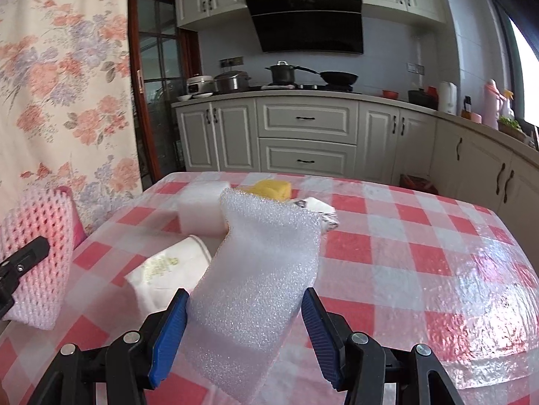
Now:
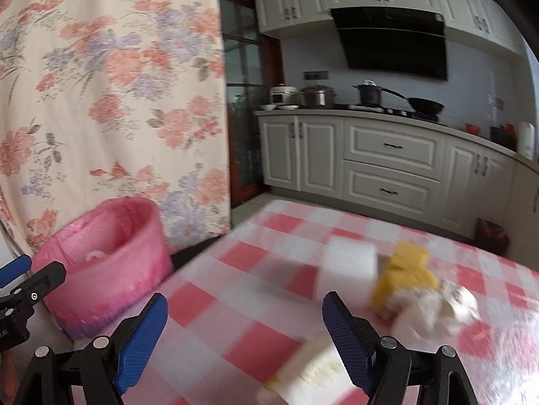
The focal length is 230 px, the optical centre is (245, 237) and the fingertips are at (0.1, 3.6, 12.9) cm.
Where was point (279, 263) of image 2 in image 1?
[161, 214]
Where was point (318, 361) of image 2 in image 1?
[156, 256]
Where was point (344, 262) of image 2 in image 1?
[194, 196]
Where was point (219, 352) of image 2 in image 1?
[108, 280]
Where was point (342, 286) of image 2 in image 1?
[195, 215]
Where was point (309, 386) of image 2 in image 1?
[145, 273]
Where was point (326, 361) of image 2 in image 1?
[162, 256]
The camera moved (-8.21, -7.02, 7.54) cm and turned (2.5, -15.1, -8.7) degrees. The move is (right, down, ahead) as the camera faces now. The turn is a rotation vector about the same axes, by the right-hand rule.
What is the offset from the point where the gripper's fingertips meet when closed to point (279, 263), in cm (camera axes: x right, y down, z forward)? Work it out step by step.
Same point in image 1: (161, 214)
Lens distortion: too large to triangulate
Depth ≈ 31.3 cm
Right of the camera ≈ 4.7 cm
Down from the camera ≈ 3.7 cm
Offset = (right, down, depth) - fingertips = (4.7, 3.7, 31.3) - (0.1, 3.6, 12.9) = (4.6, 0.1, 18.4) cm
Between the fingers? no
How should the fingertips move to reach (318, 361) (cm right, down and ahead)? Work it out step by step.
Same point in image 1: (156, 256)
Lens distortion: too large to triangulate
Depth ≈ 13.8 cm
Right of the camera ≈ 5.2 cm
Down from the camera ≈ 8.7 cm
Offset = (right, down, depth) - fingertips = (5.2, 8.7, 13.8) - (0.1, 3.6, 12.9) = (5.1, 5.1, 0.9) cm
Between the fingers? no
